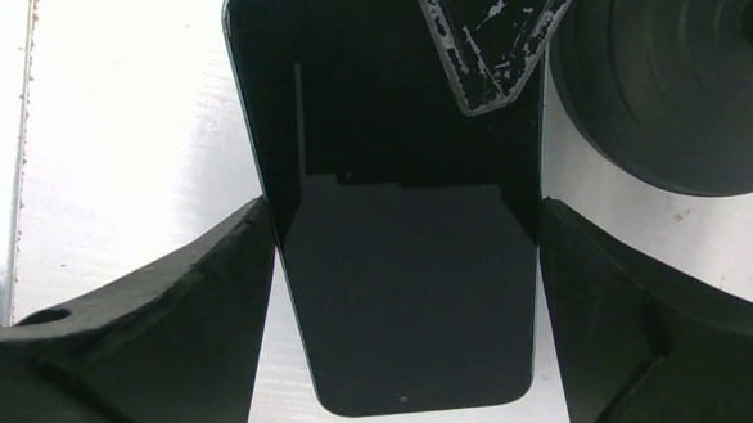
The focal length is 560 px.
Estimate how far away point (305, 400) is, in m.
0.200
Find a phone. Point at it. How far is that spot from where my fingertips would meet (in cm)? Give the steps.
Where the fingertips would meet: pixel (409, 213), depth ≈ 14.9 cm
Phone: pixel (400, 180), depth ≈ 13.9 cm
Forward = object depth - fingertip depth = 13.9 - 14.9 = -1.0 cm
Right of the fingertips ≈ -0.2 cm
Down from the fingertips ≈ -0.9 cm
Total distance = √(forward² + right² + down²) = √((-1.0)² + (-0.2)² + (-0.9)²) = 1.4 cm
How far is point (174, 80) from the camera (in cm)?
17.0
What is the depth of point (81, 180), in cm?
17.6
